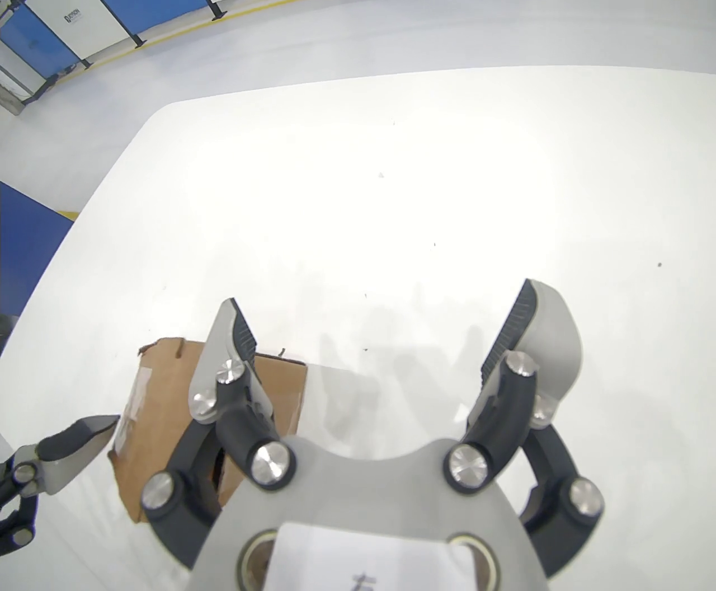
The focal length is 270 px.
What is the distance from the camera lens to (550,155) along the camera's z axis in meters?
0.26

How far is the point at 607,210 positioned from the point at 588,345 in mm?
120

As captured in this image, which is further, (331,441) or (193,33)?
(193,33)

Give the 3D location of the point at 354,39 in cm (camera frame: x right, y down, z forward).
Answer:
(-8.8, -155.3, 171.0)

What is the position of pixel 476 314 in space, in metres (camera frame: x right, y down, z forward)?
(0.086, 0.027, 0.214)

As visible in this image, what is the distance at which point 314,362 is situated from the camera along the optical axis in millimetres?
228

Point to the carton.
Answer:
[168,414]

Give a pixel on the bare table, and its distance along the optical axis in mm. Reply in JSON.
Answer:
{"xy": [392, 168], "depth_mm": 297}

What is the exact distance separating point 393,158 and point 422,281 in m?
0.15

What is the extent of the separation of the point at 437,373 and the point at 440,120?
276 millimetres

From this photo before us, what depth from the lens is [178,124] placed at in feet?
1.51

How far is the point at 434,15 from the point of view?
1.60 metres

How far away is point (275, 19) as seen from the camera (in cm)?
216.0

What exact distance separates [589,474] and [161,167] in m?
0.61

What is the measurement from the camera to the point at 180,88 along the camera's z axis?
2095mm

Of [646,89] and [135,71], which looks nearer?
[646,89]

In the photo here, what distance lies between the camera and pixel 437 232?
0.25 meters

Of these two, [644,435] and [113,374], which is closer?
[644,435]

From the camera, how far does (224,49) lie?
7.143ft
